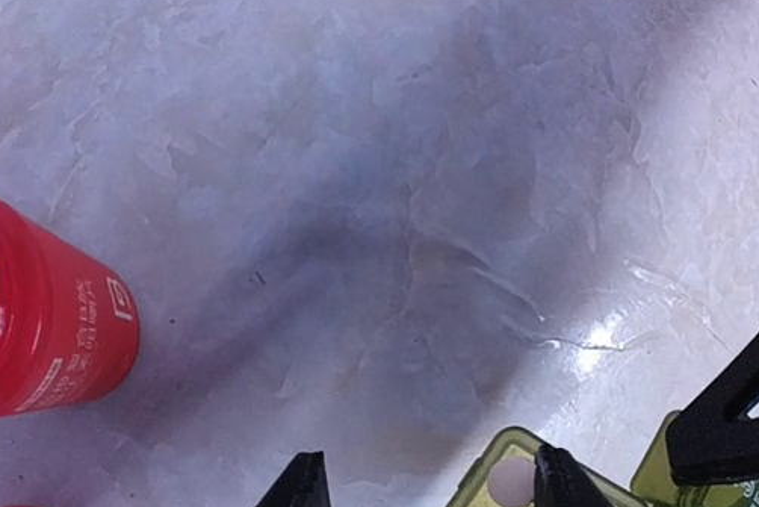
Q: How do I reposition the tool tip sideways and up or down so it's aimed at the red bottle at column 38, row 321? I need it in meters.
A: 0.082 to the left, then 0.026 up
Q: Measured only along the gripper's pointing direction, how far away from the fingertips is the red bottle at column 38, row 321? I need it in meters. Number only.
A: 0.009
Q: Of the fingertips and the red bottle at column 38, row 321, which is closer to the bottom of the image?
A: the fingertips
